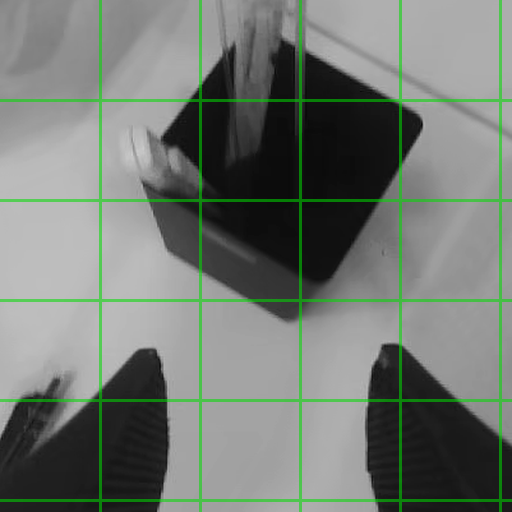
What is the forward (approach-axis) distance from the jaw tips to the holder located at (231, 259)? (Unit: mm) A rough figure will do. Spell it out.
one hundred eleven millimetres
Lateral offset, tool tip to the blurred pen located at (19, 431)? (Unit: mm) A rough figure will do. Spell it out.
one hundred three millimetres to the left
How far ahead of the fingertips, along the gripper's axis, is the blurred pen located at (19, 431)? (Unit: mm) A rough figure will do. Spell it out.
one hundred fourteen millimetres
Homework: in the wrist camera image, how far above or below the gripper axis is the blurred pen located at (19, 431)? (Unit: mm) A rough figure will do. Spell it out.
one hundred fifteen millimetres down
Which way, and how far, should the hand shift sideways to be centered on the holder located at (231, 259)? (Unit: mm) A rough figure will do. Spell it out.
eleven millimetres to the left
